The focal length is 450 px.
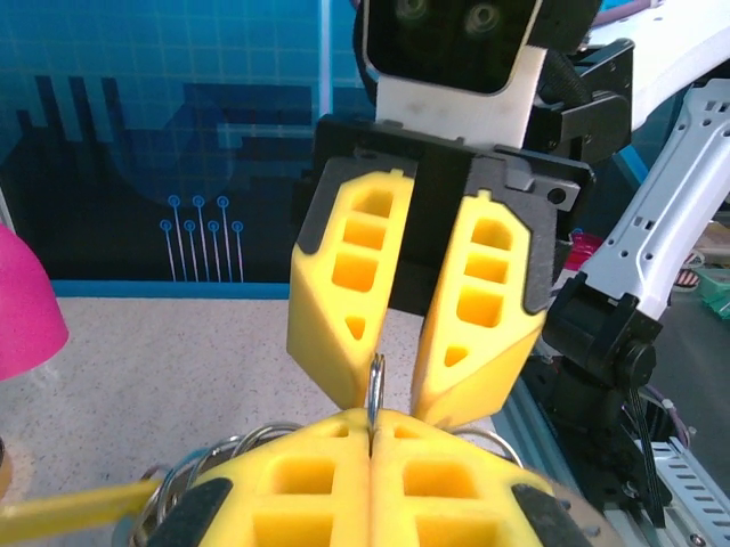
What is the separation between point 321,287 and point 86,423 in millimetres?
445

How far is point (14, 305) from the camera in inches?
10.82

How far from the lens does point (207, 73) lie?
59.0 cm

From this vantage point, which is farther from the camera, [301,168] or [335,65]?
[301,168]

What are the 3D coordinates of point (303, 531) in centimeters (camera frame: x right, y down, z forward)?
(-0.8, 3.5, 6.0)

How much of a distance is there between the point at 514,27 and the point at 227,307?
1.925 ft

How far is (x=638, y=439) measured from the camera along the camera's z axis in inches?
16.41

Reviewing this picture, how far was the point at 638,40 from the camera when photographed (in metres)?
0.250

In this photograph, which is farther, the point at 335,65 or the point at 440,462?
the point at 335,65

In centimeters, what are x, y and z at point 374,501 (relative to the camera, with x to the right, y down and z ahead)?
(0.1, 3.1, 6.0)

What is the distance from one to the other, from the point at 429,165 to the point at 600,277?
30.2cm

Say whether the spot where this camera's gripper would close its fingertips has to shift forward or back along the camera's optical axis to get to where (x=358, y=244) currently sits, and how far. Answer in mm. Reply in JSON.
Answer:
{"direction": "forward", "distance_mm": 25}

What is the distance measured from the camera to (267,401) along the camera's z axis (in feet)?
1.535

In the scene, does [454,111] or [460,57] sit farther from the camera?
[454,111]

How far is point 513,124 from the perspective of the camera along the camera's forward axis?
0.147m

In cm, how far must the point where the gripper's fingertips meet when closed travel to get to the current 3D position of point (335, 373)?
1.6

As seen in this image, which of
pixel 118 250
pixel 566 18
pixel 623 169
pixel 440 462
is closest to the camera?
pixel 440 462

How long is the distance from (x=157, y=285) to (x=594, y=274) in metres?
0.622

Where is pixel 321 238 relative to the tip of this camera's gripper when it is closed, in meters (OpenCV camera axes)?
(-0.012, -0.043, 0.019)

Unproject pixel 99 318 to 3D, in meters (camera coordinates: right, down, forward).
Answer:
(-0.363, 0.063, 0.603)

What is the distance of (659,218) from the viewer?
355 mm

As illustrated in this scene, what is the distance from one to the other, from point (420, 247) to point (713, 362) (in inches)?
23.18

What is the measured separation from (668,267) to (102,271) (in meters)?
0.763

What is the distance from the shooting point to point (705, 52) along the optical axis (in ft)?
0.915

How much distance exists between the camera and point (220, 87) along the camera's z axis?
598 millimetres

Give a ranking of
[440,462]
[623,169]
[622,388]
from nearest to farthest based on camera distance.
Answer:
1. [440,462]
2. [622,388]
3. [623,169]

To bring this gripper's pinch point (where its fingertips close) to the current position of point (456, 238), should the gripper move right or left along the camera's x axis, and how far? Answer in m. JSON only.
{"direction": "right", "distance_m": 0.023}
